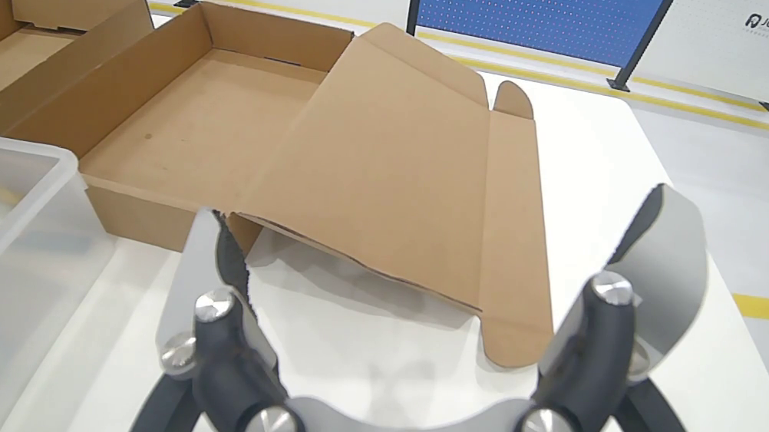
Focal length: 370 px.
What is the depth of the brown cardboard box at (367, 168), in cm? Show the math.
Physical size ≈ 47.9 cm
Edge pixels: (87, 73), (542, 228)
Size in the image = √((542 - 87)² + (228 - 73)²) = 481 px
Distance from the camera = focal length · physical size / size in the image = 370 · 47.9 / 481 = 36.8 cm
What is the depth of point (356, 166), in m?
0.328
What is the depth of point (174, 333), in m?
0.082
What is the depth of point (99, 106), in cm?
35.5
